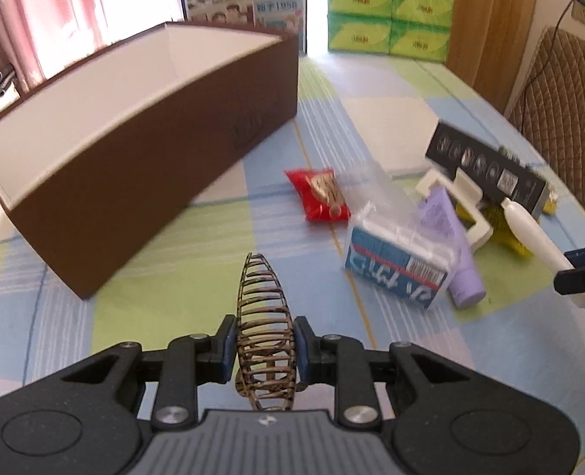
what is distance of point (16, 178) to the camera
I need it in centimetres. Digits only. 30.3
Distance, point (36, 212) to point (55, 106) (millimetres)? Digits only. 264
